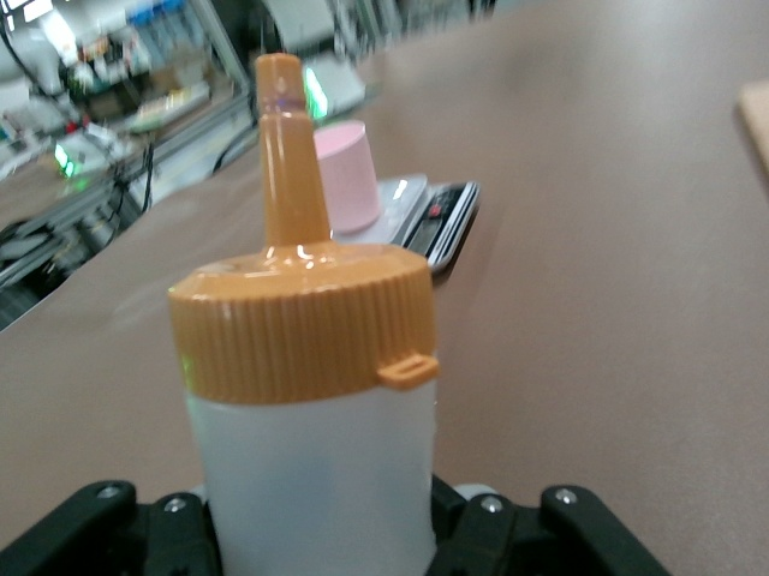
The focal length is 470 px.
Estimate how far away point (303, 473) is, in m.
0.092
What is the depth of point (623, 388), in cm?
26.8
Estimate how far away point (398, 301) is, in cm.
9.5
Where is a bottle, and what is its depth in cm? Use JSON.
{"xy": [305, 336], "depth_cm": 8.7}
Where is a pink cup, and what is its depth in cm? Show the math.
Pixel: (349, 174)
Endpoints: (337, 124), (359, 230)
Span in pixels = √((359 − 337)² + (230 − 124)²) = 108 px
Real span ≈ 10.2 cm
Distance = focal length × real span / span in pixels = 470 × 10.2 / 108 = 44.4 cm
